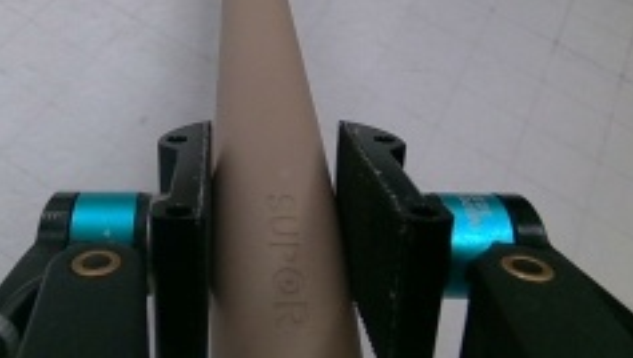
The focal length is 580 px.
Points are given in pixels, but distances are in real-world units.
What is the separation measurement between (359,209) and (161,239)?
0.032 m

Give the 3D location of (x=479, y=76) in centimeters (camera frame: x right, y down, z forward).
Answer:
(5.2, -3.4, 19.7)

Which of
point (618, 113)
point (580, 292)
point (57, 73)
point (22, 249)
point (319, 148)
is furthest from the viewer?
point (618, 113)

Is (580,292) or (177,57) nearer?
(580,292)

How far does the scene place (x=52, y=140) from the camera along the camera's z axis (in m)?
0.146

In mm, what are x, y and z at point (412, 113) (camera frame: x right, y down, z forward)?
(28, -20, 182)

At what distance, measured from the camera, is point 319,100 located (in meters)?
0.175

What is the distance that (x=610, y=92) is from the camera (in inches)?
8.21

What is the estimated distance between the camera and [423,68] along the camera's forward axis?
0.631 ft

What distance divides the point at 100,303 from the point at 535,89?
0.568 feet

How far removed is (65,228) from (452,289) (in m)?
0.054

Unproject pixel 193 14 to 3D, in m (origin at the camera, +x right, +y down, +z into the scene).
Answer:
(-0.039, -0.052, 0.178)

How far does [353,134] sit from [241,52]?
0.041m

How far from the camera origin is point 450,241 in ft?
0.255

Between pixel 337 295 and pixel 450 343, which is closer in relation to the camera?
pixel 337 295

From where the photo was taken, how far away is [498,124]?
0.620ft

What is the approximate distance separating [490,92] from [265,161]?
11.8 cm

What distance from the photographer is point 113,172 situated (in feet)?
0.480

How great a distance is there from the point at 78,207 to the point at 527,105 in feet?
0.512

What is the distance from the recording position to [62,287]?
0.063 m

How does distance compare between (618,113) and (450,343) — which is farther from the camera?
(618,113)

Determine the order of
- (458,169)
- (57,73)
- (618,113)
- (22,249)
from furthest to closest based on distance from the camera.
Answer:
(618,113)
(458,169)
(57,73)
(22,249)

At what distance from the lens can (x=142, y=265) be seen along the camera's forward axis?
0.070 meters
